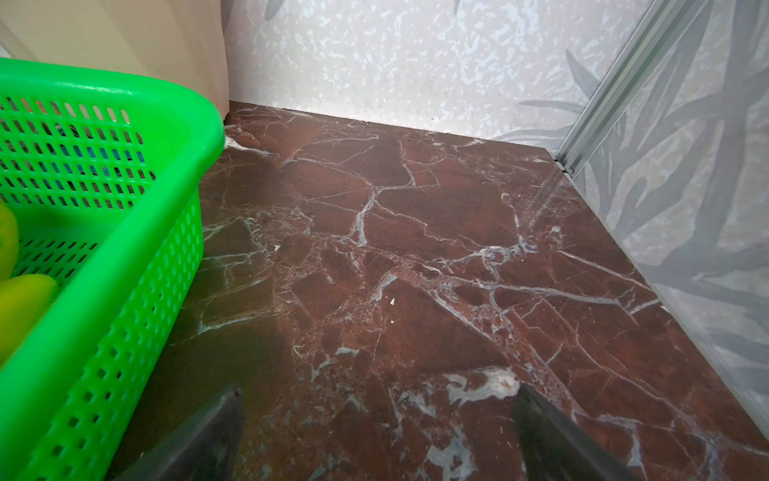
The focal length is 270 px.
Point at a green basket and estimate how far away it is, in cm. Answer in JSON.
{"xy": [110, 142], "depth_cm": 17.7}
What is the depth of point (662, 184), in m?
0.316
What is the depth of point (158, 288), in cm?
13.8
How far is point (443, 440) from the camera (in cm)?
14.7
